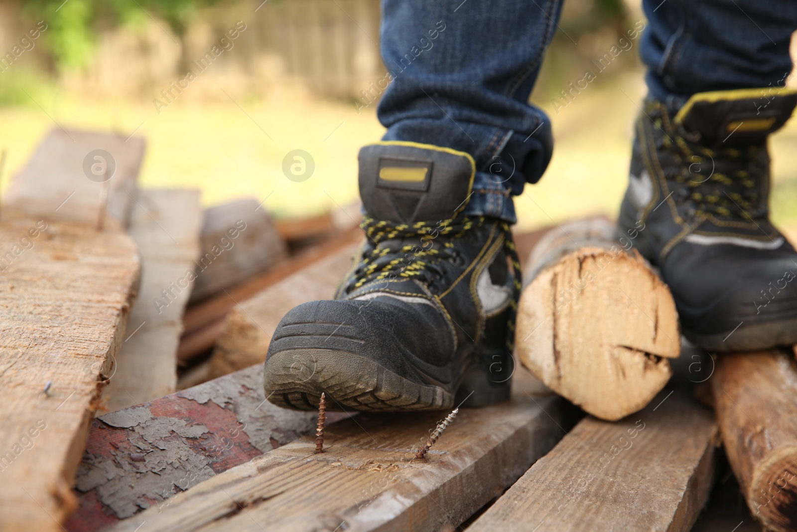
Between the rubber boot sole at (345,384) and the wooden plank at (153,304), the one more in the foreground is the rubber boot sole.
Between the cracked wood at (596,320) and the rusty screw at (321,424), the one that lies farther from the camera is the cracked wood.
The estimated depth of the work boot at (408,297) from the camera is 638 millimeters.
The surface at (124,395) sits 685 millimeters from the camera.
